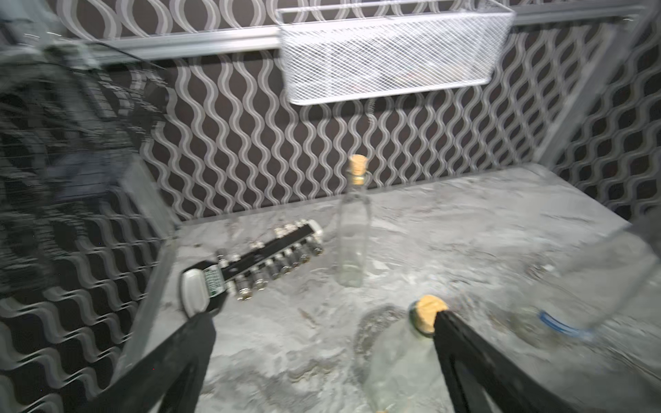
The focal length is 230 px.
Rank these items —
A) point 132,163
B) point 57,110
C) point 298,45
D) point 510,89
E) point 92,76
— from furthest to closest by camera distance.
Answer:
point 510,89, point 132,163, point 92,76, point 57,110, point 298,45

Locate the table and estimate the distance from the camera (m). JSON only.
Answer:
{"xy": [428, 221], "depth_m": 0.601}

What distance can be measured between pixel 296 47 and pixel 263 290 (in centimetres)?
42.8

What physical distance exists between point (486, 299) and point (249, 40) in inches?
25.12

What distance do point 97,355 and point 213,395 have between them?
0.223 m

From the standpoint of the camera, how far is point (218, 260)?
52.2cm

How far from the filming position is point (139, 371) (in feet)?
0.215

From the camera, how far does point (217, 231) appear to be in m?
0.603

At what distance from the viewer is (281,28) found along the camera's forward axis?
0.352 meters

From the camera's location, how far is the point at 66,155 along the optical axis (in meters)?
0.399

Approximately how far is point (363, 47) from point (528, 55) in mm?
510

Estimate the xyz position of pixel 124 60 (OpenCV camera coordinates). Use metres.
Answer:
(-0.349, -0.218, 0.400)

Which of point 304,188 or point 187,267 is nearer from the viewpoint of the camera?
point 187,267

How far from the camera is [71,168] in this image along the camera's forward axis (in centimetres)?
40.6

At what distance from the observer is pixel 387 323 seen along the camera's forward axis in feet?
1.403

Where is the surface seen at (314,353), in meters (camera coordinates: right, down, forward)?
(-0.020, 0.254, 0.396)

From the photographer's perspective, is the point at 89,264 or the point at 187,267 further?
the point at 187,267

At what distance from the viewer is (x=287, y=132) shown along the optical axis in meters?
0.579
